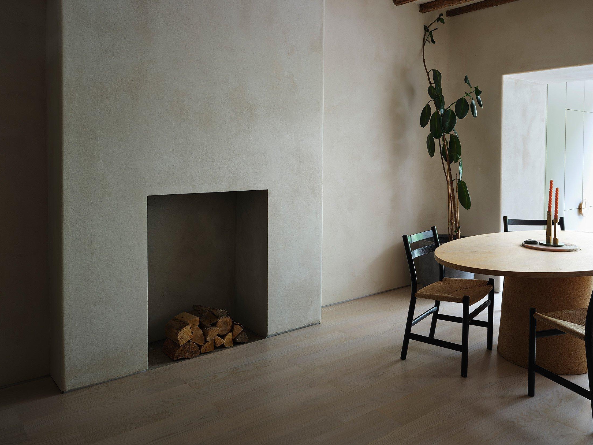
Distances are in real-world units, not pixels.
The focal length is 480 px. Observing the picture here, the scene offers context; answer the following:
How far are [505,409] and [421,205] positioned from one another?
298 centimetres

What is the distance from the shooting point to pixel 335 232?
15.0 ft

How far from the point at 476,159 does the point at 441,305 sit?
1726 millimetres

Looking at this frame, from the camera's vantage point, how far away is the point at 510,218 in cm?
520

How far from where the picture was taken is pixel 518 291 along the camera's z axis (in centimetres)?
316

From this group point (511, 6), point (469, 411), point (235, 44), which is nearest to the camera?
point (469, 411)

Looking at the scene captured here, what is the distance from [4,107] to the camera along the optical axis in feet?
9.17

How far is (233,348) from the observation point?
3.54 metres

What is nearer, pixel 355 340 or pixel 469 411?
pixel 469 411

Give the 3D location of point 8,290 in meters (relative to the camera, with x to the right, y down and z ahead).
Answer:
(-1.76, 0.41, 2.88)

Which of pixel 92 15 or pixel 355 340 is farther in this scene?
pixel 355 340

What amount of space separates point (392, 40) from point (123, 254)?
348 centimetres

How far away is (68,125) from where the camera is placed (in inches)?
105

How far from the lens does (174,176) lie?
10.2 feet

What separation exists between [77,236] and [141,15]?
139cm

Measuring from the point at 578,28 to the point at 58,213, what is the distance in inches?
184

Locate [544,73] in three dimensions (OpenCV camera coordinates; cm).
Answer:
(250, -150, 482)

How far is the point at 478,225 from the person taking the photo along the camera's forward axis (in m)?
5.31

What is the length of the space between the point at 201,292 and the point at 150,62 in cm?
182

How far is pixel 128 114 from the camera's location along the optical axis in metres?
2.90

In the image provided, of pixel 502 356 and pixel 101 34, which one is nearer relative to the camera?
pixel 101 34

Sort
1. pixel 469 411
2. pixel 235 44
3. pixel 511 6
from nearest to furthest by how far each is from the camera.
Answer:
1. pixel 469 411
2. pixel 235 44
3. pixel 511 6

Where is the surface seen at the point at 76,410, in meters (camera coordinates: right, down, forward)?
(-1.22, 1.04, 2.62)
